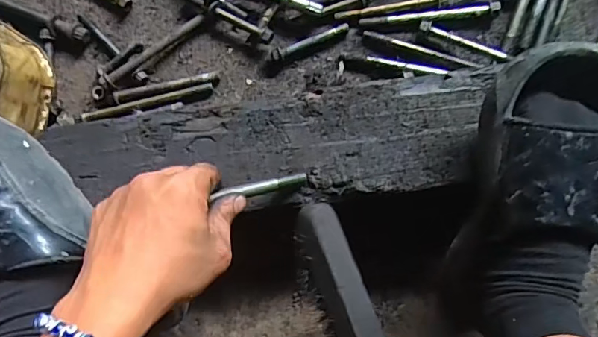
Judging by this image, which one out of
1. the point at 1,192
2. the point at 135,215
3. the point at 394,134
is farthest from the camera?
the point at 394,134

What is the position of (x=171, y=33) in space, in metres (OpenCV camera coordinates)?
(-0.133, -0.140, 0.494)

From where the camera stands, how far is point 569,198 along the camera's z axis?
1.045 feet

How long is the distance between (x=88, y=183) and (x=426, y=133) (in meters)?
0.289

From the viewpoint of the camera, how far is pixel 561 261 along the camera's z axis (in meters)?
0.332

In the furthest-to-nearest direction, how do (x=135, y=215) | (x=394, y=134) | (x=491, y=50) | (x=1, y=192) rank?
(x=491, y=50), (x=394, y=134), (x=1, y=192), (x=135, y=215)

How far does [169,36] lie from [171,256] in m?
0.295

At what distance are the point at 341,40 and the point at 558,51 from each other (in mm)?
227

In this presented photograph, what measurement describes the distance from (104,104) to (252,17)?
181mm

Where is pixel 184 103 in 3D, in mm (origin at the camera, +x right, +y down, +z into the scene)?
(-121, -69, 501)

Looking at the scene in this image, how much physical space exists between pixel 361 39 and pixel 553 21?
0.617 ft

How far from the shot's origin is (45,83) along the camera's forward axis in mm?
470

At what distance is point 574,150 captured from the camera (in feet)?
1.036

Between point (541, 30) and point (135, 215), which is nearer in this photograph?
point (135, 215)

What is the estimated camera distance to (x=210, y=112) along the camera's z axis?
1.372 feet

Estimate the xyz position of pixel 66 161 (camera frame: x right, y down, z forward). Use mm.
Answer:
(-199, -6, 406)

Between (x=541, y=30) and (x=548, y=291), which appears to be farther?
(x=541, y=30)

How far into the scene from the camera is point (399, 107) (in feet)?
1.284

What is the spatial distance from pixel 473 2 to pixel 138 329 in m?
0.423

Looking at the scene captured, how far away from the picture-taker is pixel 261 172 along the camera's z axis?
0.397 meters

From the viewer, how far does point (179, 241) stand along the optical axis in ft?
0.908

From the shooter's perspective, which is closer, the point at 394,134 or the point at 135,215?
the point at 135,215

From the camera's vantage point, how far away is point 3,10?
0.502 meters
